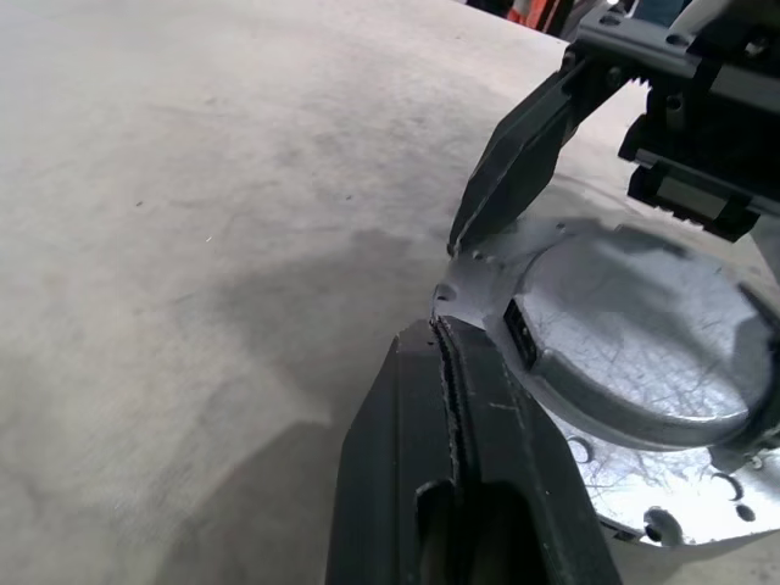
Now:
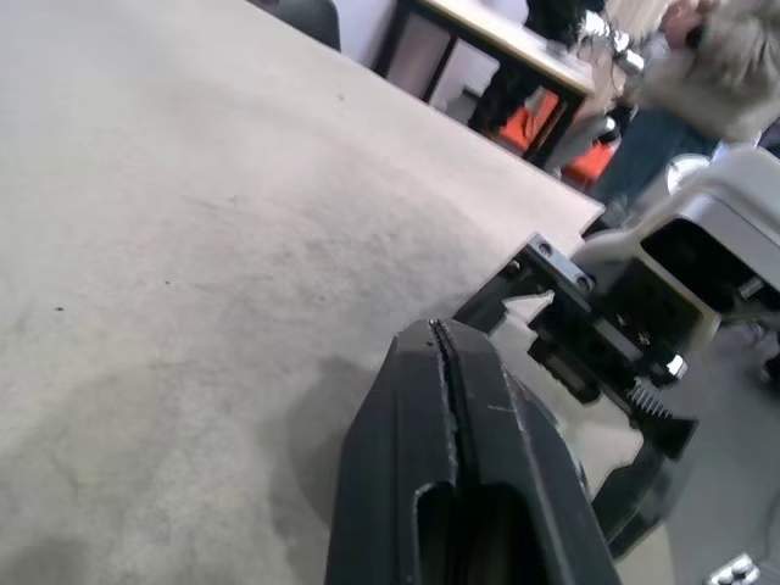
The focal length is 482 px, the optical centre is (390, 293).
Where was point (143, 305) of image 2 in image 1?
[110, 236]
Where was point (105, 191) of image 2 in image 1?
[40, 110]
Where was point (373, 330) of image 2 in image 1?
[423, 227]
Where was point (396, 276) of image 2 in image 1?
[434, 162]
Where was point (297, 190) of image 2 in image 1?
[290, 84]
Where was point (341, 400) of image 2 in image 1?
[404, 316]
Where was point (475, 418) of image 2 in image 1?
on the gripper
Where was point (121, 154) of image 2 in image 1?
[56, 67]
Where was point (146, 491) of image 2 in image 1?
[150, 487]
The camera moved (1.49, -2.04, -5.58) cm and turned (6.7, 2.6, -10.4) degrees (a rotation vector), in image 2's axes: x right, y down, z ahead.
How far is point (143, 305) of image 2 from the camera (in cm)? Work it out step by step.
Match in image 1: (110, 236)
Lens distortion: small
Corrected for the turn = (110, 236) rotated by (-6.7, -2.6, 10.4) degrees = (94, 239)
Disparity in y = 239 - 305 = -66 px
Pixels from centre = 239 - 293 = -54 px
Depth = (focal length · move down - pixels from centre · move ahead) / disparity = (482 · (-2.04) - (-54) · (-5.58)) / (-66) = (-983.28 - 301.32) / (-66) = -1284.6 / (-66) = 19.5 cm
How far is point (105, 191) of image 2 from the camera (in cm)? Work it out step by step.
Match in image 1: (40, 110)
Lens distortion: small
Corrected for the turn = (40, 110) rotated by (-6.7, -2.6, 10.4) degrees = (56, 107)
Disparity in y = 107 - 191 = -84 px
Pixels from centre = 107 - 293 = -186 px
Depth = (focal length · move down - pixels from centre · move ahead) / disparity = (482 · (-2.04) - (-186) · (-5.58)) / (-84) = (-983.28 - 1037.88) / (-84) = -2021.16 / (-84) = 24.1 cm
